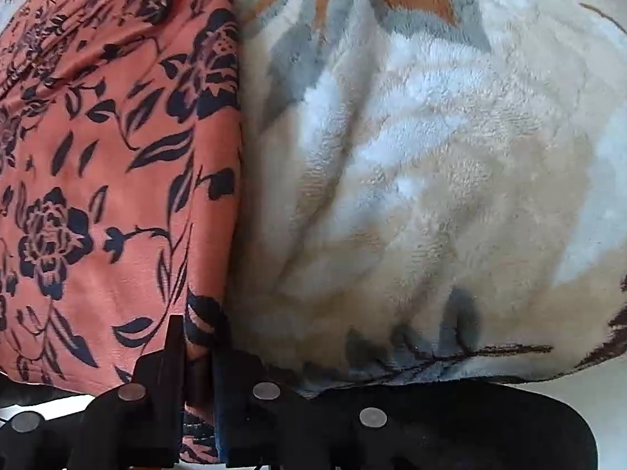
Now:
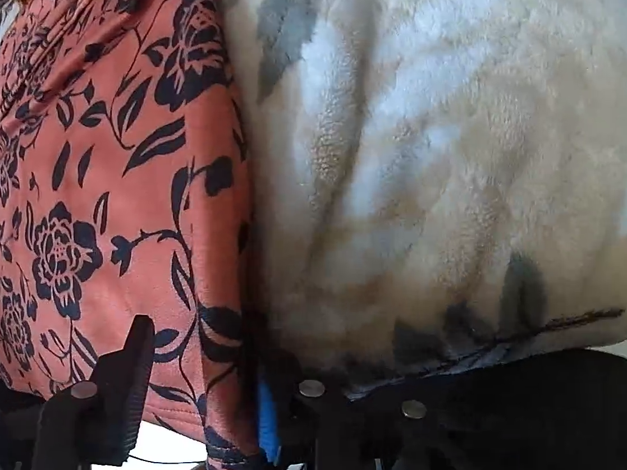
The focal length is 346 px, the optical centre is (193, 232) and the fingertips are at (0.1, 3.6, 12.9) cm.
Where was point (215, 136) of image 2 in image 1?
[222, 151]
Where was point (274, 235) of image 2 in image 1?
[255, 245]
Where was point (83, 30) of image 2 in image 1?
[101, 26]
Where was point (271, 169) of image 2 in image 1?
[262, 190]
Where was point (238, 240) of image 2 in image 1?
[230, 244]
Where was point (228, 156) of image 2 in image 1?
[232, 169]
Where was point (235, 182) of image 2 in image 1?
[234, 192]
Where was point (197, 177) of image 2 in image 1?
[202, 183]
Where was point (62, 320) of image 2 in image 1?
[42, 299]
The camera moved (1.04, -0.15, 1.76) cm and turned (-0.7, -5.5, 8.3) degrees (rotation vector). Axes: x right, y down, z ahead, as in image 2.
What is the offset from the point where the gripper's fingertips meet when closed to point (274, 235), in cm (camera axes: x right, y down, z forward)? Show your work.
In image 1: (255, 245)
Lens distortion: small
With the camera's turn undone = (255, 245) rotated by (0.7, 5.5, -8.3) degrees = (291, 229)
Disparity in x = 291 − 274 = 17 px
Pixels from centre = 291 − 193 = 98 px
Depth = (focal length × move right − pixels from centre × move ahead) ÷ disparity = (346 × 1.04 − 98 × 1.76) ÷ 17 = (359.84 − 172.48) ÷ 17 = 187.36 ÷ 17 = 11.0 cm
Right of the camera = (x − centre x) × depth ÷ focal length = (274 − 193) × 11.0 ÷ 346 = 2.6 cm
Down from the camera = (y − centre y) × depth ÷ focal length = (235 − 232) × 11.0 ÷ 346 = 0.1 cm
From the fingertips = (right, down, depth) − fingertips = (2.6, 0.1, 11.0) − (0.1, 3.6, 12.9) = (2.5, -3.5, -1.9) cm
If I closed now, would that point be between the fingertips? no
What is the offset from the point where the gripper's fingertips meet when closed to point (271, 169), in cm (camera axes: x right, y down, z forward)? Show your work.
In image 1: (262, 190)
Lens distortion: too large to triangulate
Estimated depth ≈ 11.0 cm
Right of the camera ≈ 2.6 cm
Down from the camera ≈ -2.1 cm
From the fingertips = (right, down, depth) − fingertips = (2.6, -2.1, 11.0) − (0.1, 3.6, 12.9) = (2.5, -5.7, -1.9) cm
If I closed now, would that point be between the fingertips? no
